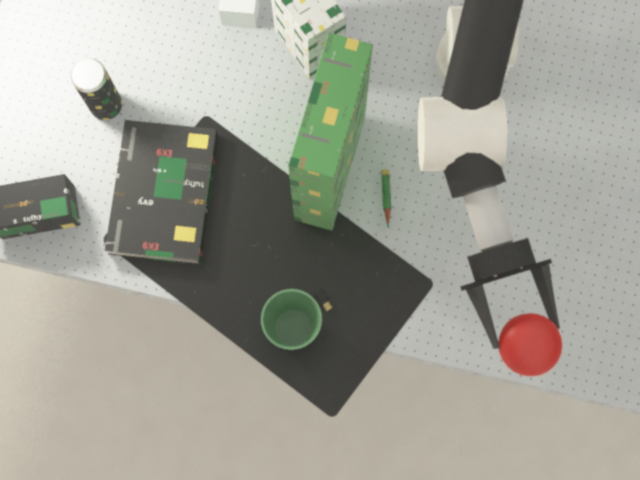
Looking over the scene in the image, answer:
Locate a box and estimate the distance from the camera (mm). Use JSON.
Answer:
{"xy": [307, 28], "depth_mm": 1565}

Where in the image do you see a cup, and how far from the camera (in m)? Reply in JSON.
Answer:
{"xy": [291, 319], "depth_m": 1.629}

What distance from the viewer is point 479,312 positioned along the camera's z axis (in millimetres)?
1284

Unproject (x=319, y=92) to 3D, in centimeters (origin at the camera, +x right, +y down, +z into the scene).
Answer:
(-0.1, -19.0, 139.5)

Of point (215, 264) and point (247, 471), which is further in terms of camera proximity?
point (247, 471)

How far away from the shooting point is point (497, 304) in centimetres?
163.7

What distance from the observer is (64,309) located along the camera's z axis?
2320 millimetres

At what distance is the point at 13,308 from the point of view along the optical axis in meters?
2.321

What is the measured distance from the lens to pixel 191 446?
2257 millimetres

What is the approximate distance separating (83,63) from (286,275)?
17.04 inches

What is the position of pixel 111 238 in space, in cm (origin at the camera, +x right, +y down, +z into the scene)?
(-31.3, -0.2, 163.2)

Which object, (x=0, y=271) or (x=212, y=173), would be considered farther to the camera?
(x=0, y=271)

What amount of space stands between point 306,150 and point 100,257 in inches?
17.50

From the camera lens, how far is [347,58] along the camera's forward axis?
55.30 inches

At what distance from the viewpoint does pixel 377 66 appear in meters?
1.720

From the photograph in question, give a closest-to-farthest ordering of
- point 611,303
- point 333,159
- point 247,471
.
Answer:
1. point 333,159
2. point 611,303
3. point 247,471

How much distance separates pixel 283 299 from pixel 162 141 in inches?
12.42

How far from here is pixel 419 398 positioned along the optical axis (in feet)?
7.467

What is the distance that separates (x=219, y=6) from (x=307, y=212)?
36.0 centimetres
